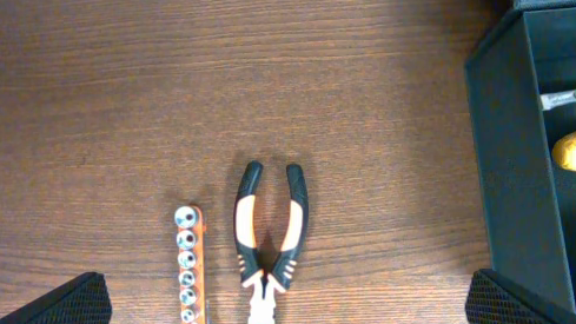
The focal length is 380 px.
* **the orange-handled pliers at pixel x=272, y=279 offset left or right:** 1.2 cm to the left
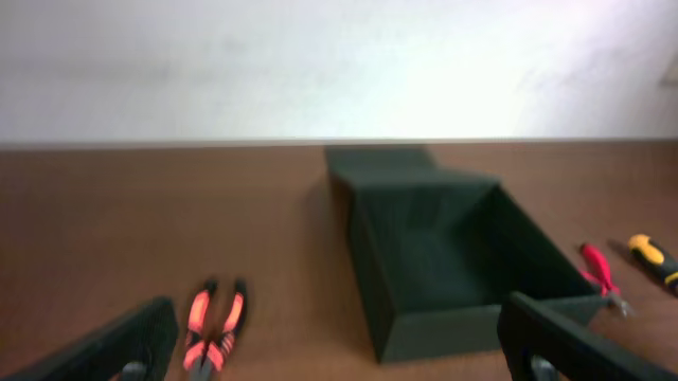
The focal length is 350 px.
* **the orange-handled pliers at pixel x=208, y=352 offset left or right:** 11.5 cm to the left
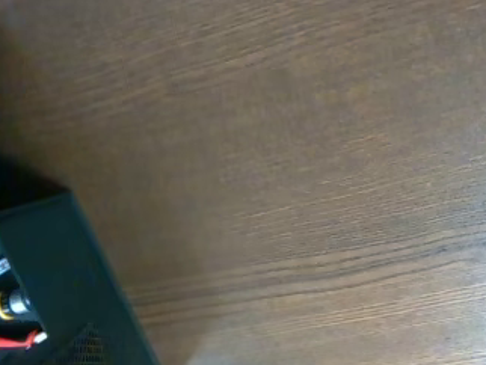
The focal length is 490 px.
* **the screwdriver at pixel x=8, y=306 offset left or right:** 24.4 cm to the left
